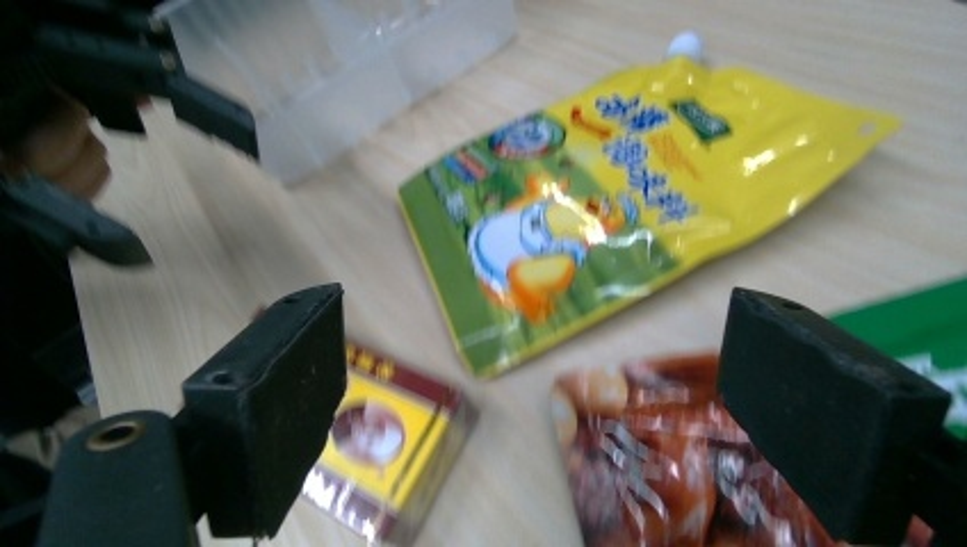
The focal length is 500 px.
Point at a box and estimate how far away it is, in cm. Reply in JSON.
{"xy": [404, 420], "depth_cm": 18.5}
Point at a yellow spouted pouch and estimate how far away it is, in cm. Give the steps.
Pixel: (569, 210)
Edges: (434, 284), (801, 91)
Size in the image = √((801 − 434)² + (284 − 91)²) = 415 px
True size ≈ 20.3 cm
Distance from the camera = focal length × true size ÷ size in the image = 500 × 20.3 ÷ 415 = 24.5 cm
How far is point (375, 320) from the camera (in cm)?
24.9
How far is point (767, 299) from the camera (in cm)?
8.9
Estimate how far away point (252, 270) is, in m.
0.299
